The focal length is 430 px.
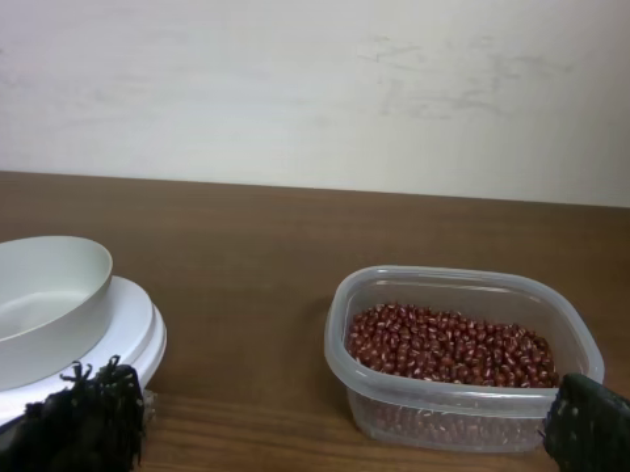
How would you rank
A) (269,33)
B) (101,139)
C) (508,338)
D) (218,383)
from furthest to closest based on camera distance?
(101,139), (269,33), (218,383), (508,338)

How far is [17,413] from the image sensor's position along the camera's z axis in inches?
10.19

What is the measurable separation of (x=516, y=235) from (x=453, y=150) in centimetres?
14.7

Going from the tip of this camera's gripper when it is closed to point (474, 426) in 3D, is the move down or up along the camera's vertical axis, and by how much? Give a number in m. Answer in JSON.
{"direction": "down", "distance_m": 0.075}

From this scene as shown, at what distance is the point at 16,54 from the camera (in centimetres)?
61.3

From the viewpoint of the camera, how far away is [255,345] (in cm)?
35.2

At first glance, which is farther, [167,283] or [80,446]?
[167,283]

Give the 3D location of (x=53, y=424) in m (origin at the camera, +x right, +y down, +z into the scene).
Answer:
(-0.041, 0.029, 0.070)

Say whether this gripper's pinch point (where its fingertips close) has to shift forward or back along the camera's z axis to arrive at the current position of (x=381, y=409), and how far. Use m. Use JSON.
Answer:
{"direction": "forward", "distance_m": 0.149}

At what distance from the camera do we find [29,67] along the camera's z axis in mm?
619

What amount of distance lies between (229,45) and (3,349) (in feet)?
1.465

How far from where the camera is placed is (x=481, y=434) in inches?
9.46

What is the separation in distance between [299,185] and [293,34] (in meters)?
0.204

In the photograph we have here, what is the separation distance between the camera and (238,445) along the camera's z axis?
0.274 m

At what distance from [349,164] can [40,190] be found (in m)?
0.439

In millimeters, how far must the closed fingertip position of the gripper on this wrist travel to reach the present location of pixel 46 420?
56

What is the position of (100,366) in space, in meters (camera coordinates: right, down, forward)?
(-0.137, 0.084, 0.286)

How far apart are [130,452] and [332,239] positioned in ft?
1.365

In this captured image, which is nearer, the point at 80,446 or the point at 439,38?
the point at 80,446

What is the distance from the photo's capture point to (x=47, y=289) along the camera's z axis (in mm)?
341

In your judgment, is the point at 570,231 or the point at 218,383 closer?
the point at 218,383

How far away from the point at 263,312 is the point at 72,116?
1.519 feet

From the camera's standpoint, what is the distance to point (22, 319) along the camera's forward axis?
32.2 centimetres

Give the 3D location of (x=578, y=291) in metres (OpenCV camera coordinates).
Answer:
(0.263, 0.056, 0.402)

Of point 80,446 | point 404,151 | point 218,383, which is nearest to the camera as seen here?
point 80,446

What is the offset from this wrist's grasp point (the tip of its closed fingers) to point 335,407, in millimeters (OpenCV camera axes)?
(7, 85, 202)

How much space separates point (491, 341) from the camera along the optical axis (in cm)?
27.9
